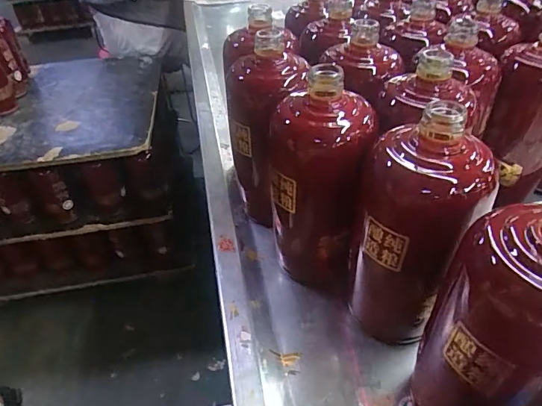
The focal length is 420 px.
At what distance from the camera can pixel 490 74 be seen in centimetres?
38.3

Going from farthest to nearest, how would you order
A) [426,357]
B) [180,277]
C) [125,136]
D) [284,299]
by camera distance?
1. [180,277]
2. [125,136]
3. [284,299]
4. [426,357]

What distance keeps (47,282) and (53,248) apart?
11.2cm

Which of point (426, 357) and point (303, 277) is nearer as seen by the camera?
point (426, 357)

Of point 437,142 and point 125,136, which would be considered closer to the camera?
point 437,142

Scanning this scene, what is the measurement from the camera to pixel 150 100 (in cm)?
113.9

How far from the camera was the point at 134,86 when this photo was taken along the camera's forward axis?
1198 millimetres

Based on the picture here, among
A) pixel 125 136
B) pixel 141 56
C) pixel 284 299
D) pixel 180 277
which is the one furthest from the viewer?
pixel 141 56

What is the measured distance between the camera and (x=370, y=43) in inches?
15.18

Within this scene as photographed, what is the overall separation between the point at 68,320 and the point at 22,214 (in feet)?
1.318

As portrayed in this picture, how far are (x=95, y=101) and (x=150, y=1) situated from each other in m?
0.472

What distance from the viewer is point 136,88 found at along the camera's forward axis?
1.186 meters

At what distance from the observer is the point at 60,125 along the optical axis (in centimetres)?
103.7

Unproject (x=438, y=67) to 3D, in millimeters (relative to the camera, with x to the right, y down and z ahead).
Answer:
(126, -102, 317)

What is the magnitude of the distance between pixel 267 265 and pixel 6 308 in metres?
1.173

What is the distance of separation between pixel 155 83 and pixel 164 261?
0.519m

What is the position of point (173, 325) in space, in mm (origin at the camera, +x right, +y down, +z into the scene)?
(-298, 374, 1285)

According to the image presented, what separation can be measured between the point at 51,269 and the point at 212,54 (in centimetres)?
74.4

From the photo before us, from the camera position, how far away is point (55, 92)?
3.952 ft

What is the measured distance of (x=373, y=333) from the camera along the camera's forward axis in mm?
347

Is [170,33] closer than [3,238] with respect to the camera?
No

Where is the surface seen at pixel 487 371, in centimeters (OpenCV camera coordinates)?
(10.9, 8.5, 21.2)

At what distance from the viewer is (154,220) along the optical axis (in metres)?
1.071
